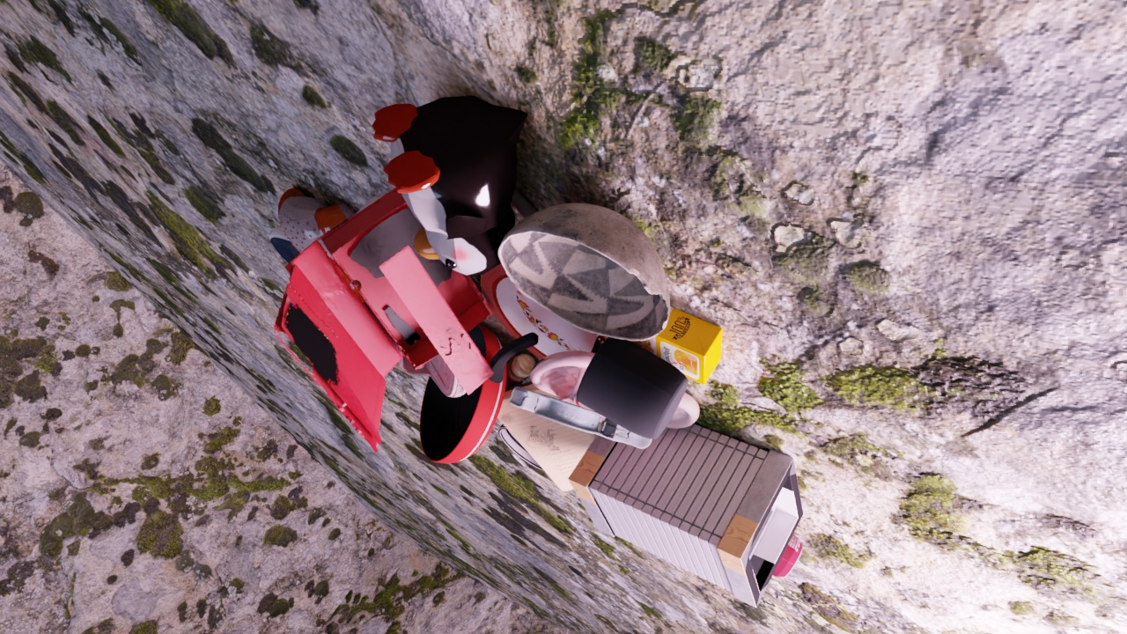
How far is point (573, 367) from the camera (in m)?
0.961
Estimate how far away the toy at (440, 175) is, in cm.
80.9
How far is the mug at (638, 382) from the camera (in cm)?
88.4
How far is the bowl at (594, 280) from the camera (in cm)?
80.0
